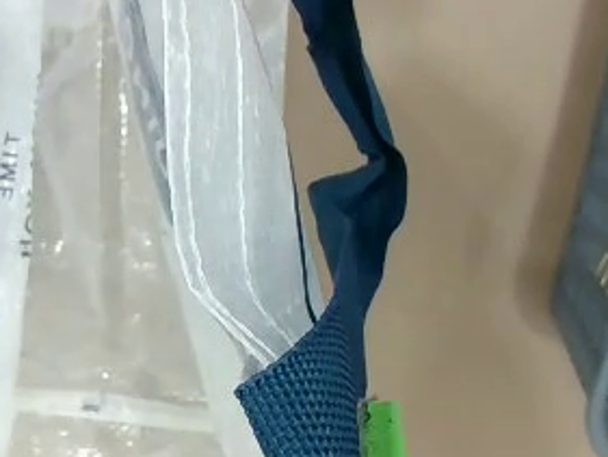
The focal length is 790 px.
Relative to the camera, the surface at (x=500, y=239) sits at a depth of 35 cm.
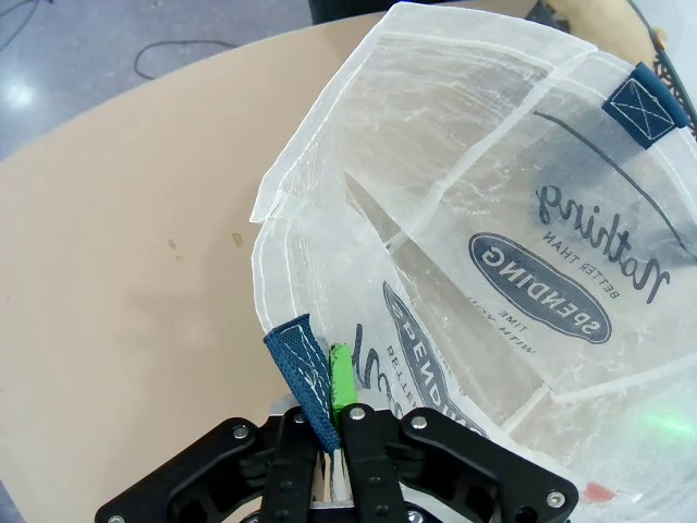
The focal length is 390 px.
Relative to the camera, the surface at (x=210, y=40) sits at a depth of 125 cm.
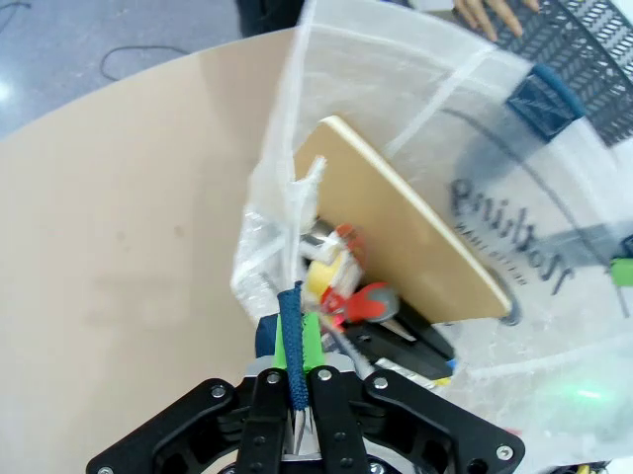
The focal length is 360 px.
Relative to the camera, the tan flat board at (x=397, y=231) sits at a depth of 20 cm.
